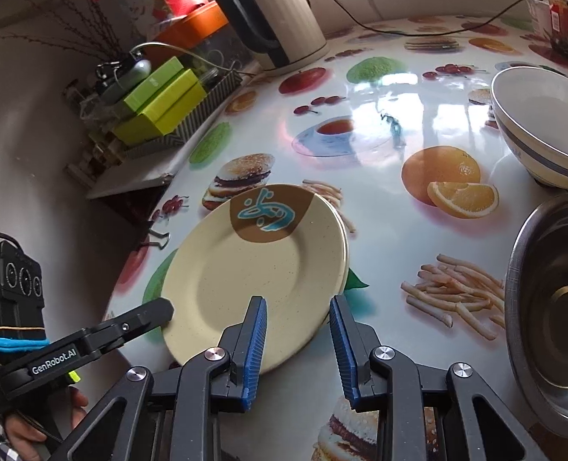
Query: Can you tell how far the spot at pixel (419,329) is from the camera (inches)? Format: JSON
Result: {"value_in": 5.0}
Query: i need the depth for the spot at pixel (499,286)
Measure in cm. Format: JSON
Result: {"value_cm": 11.2}
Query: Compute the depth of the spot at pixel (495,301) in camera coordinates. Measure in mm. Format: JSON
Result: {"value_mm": 110}
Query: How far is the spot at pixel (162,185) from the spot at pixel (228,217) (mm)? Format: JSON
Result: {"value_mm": 298}
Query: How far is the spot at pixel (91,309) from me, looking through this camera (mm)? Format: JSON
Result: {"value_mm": 805}
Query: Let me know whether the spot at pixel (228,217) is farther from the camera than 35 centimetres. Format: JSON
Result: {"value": false}
